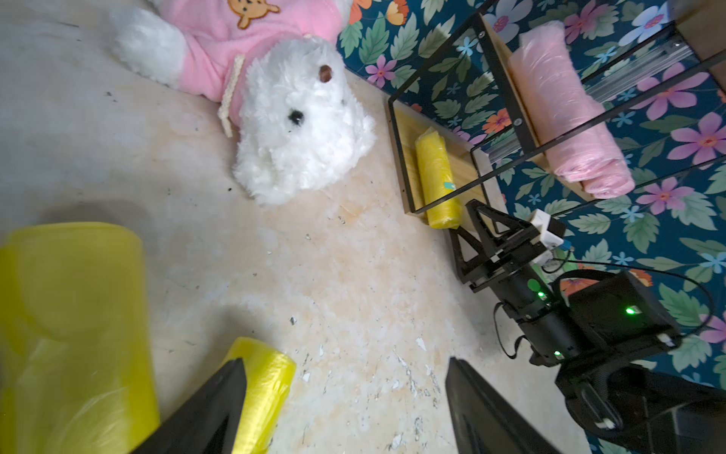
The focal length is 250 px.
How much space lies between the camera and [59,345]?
116mm

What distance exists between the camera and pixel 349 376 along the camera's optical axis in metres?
0.248

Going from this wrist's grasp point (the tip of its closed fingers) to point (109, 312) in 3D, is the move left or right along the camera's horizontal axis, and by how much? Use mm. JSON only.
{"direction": "left", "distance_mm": 127}

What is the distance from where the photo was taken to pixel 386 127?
1.459 ft

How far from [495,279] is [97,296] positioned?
0.360 meters

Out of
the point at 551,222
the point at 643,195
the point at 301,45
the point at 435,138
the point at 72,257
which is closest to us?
the point at 72,257

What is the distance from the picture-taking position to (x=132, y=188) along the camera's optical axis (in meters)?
0.191

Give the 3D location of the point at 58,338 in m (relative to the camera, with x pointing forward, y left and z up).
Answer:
(0.117, 0.135, -0.047)

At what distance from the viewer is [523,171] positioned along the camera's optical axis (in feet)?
2.387

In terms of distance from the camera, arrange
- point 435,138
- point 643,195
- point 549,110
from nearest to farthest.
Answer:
1. point 549,110
2. point 435,138
3. point 643,195

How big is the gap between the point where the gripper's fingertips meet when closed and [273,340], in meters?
0.143

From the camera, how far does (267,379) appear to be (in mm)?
162

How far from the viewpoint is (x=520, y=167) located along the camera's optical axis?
73.4 cm

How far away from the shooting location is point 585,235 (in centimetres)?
61.5

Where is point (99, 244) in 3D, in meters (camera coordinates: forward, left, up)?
(0.139, 0.138, -0.008)

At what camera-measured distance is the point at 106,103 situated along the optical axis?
199 millimetres

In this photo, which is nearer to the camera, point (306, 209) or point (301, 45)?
point (301, 45)

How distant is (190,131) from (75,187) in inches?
3.63

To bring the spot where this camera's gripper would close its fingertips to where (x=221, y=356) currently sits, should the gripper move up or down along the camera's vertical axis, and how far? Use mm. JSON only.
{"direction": "down", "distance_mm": 39}

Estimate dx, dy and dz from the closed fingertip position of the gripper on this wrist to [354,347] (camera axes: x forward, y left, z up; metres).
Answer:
(0.167, -0.004, -0.064)

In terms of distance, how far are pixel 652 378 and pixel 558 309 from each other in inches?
3.42

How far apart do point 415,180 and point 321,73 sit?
261 mm

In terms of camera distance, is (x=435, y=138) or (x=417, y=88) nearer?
(x=435, y=138)

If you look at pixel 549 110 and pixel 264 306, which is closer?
pixel 264 306

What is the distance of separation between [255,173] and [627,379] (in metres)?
0.409

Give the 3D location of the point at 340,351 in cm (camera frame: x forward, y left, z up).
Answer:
(25.1, 1.1, -11.3)

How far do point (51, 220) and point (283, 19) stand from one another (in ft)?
0.723
